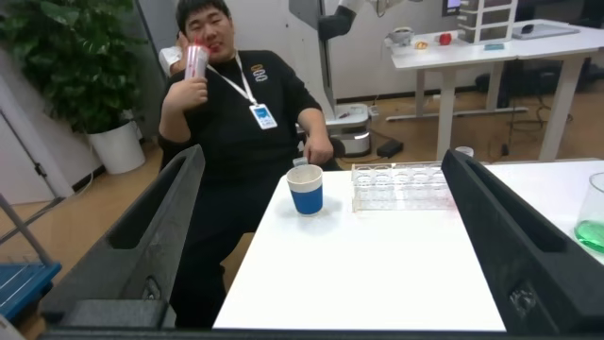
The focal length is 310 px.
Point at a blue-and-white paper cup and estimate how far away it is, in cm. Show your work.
Position in the image: (305, 176)
Opposite edges: (304, 165), (304, 214)
Apparent size = 214 - 165 = 49 px
Actual size ≈ 10.4 cm
Depth = focal length · actual size / apparent size = 310 · 10.4 / 49 = 65.8 cm
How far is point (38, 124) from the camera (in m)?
2.320
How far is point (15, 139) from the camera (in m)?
2.231
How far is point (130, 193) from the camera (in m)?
2.437
